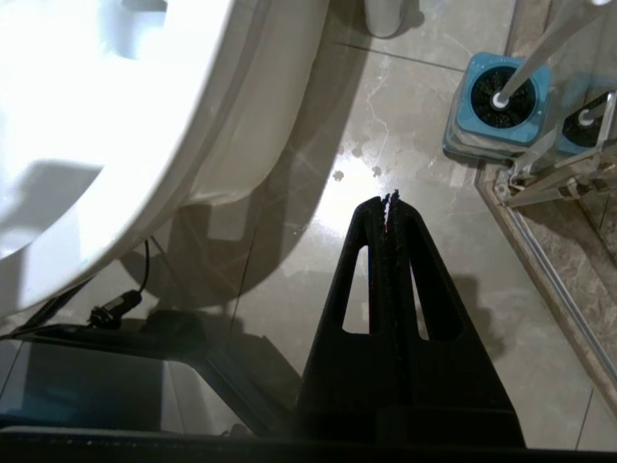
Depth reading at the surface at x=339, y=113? 0.686 m
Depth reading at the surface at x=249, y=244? 0.721 m
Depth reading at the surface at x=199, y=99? 0.309 m
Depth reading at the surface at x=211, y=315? 0.732 m
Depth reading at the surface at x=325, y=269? 0.693 m
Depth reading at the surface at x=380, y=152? 0.674 m
